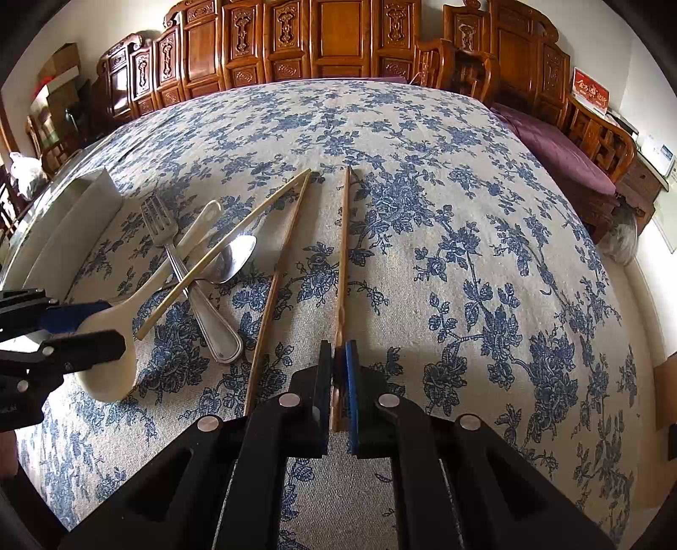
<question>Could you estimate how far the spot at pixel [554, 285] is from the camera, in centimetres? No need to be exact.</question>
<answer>Depth: 15 cm.</answer>
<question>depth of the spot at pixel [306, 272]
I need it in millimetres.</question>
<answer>About 159 mm from the camera.</answer>
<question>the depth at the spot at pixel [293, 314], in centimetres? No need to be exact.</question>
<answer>The camera is 14 cm from the spot at pixel [293, 314].</answer>
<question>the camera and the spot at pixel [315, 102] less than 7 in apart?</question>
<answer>nope</answer>
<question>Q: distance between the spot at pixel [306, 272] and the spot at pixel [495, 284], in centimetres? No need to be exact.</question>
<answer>Best guess: 12 cm.</answer>
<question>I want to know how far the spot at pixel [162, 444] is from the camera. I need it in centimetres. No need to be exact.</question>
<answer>10 cm.</answer>
